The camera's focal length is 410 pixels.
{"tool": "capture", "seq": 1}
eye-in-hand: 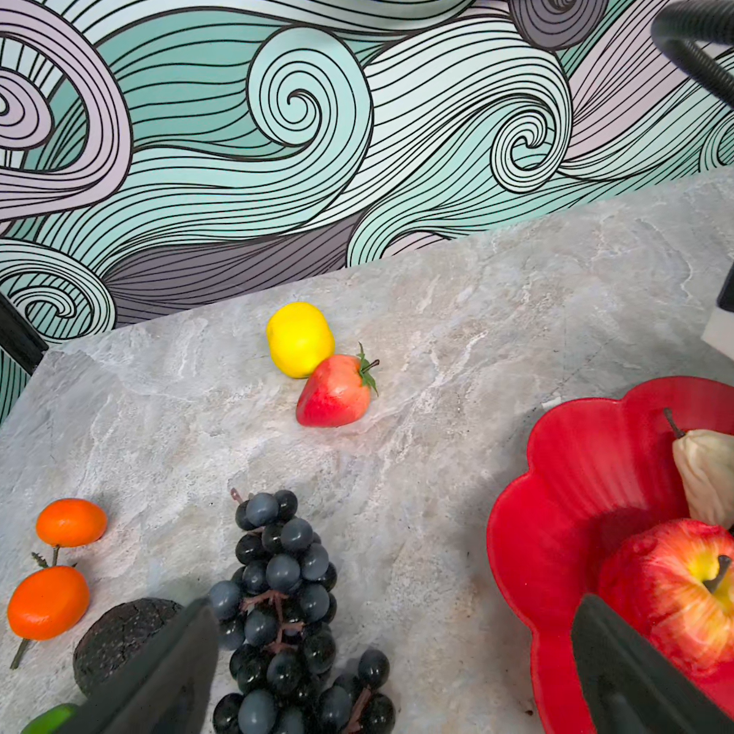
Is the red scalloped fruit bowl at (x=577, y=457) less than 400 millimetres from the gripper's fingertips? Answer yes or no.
yes
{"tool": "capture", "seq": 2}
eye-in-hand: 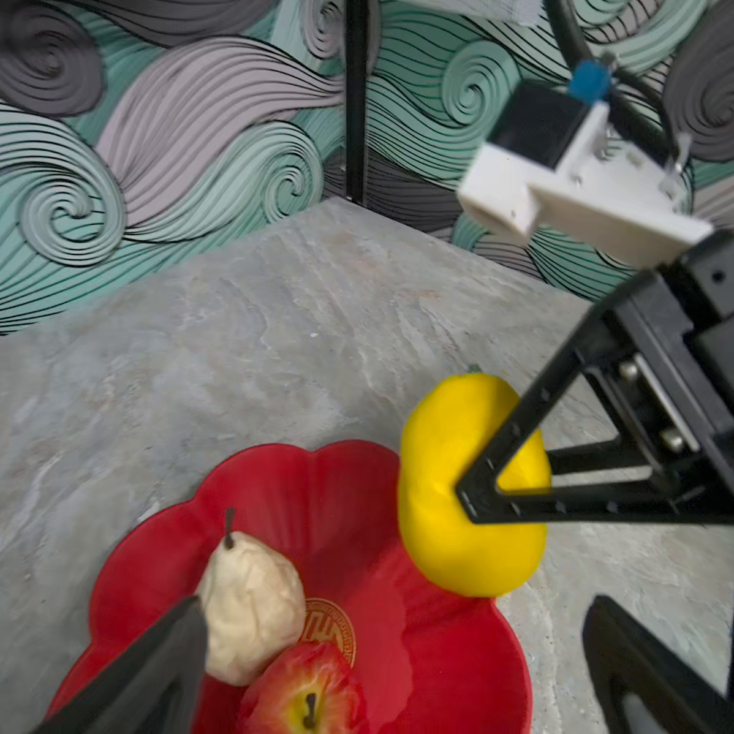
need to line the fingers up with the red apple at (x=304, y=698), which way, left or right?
left
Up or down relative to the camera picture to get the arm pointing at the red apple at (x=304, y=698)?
down
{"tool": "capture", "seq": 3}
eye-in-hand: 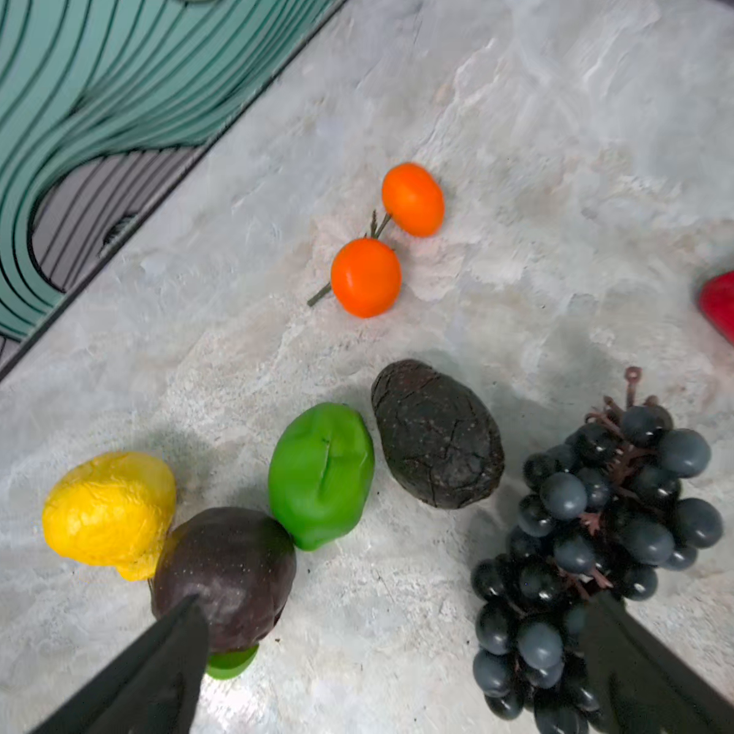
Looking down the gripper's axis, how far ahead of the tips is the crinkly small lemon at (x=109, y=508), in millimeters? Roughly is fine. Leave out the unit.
76
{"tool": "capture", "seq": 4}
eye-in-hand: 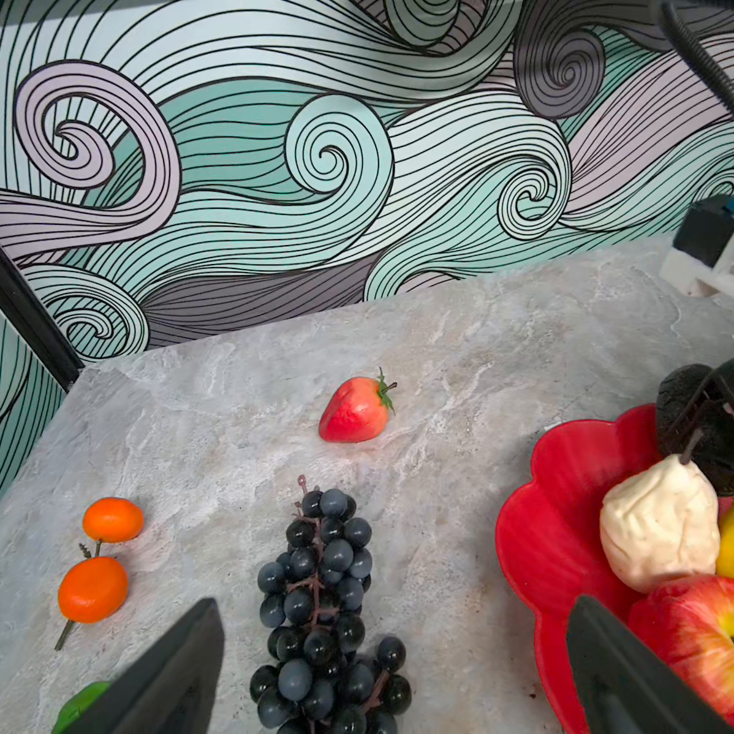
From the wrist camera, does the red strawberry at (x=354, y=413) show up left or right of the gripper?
left
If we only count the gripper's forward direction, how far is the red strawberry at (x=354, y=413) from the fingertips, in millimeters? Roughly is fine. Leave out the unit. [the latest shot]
265
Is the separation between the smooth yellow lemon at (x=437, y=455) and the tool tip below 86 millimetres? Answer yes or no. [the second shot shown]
yes
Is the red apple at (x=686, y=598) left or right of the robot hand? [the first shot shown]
right
